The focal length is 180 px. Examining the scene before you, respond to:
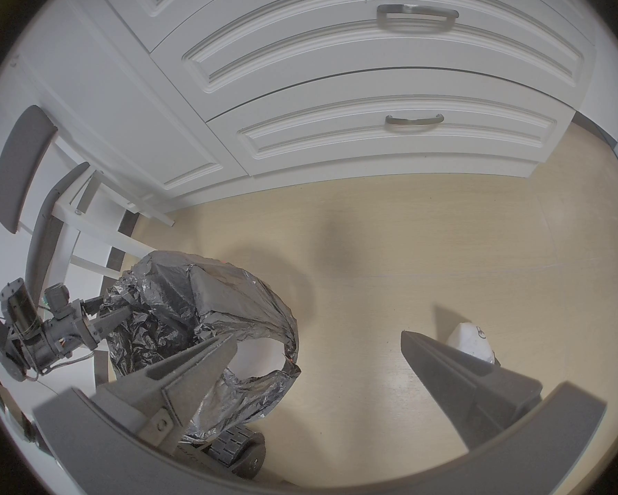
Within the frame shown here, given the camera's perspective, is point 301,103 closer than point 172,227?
Yes

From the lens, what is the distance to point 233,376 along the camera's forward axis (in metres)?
0.128

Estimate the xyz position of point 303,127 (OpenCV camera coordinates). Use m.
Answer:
(-0.011, -0.233, 0.311)

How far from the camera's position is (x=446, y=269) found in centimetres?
30.2

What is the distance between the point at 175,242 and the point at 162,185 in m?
0.221

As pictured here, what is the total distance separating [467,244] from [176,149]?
721 millimetres

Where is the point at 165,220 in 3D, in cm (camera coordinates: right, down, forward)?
(-60.0, -11.2, 62.2)

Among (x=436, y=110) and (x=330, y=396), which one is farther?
(x=330, y=396)

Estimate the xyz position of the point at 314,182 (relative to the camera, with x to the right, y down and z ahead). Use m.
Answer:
(0.016, -0.182, 0.483)

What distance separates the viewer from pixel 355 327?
0.323m

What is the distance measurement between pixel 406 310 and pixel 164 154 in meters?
0.690

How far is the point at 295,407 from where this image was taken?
11.57 inches

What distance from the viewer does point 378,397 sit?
10.18 inches

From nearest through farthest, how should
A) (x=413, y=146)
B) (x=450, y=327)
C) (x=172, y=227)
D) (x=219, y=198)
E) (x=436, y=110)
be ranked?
(x=436, y=110), (x=450, y=327), (x=413, y=146), (x=219, y=198), (x=172, y=227)

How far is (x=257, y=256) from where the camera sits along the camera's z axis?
1.498 ft

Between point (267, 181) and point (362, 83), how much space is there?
35.1cm

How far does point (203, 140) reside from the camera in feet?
1.125

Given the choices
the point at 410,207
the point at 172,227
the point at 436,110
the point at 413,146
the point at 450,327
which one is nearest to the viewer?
the point at 436,110

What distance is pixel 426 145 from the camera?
30.0 centimetres

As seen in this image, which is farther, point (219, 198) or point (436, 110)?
point (219, 198)

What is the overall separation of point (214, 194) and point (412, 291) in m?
0.645

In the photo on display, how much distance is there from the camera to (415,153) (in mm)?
335

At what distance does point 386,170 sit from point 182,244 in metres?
0.715
